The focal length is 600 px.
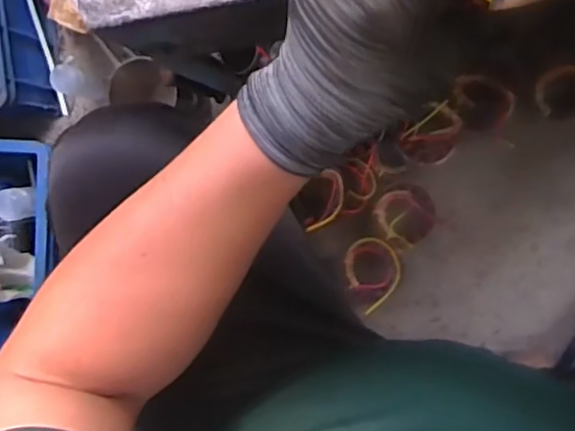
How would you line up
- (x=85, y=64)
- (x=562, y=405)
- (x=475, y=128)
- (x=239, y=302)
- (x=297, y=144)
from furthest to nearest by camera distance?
(x=85, y=64), (x=475, y=128), (x=239, y=302), (x=562, y=405), (x=297, y=144)

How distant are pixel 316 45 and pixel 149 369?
226mm

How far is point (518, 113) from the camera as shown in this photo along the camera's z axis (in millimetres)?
778

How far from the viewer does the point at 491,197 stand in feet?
2.691

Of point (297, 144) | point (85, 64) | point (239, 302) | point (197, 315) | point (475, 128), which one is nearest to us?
point (297, 144)

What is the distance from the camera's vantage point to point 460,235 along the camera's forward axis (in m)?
0.839

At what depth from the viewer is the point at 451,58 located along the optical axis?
0.297 meters

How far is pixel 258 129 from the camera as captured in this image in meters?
0.326

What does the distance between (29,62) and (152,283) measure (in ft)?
2.115

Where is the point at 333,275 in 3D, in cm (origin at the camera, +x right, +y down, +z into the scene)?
(6.8, 8.6, 86.0)

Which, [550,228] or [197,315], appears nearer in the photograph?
[197,315]

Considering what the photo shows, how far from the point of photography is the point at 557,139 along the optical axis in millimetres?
778

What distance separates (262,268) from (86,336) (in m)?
0.170

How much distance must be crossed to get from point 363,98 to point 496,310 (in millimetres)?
634

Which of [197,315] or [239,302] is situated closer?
[197,315]

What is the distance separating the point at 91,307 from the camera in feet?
1.211

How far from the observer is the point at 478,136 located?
0.802 m

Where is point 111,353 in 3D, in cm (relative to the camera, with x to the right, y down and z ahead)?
(-10.4, 8.3, 36.4)

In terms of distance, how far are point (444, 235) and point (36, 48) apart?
642 mm

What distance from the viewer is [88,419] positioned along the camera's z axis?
14.12 inches

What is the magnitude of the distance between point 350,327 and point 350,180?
347 millimetres

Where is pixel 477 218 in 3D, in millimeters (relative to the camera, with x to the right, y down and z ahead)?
(269, 4, 831)

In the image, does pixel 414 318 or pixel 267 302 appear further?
pixel 414 318
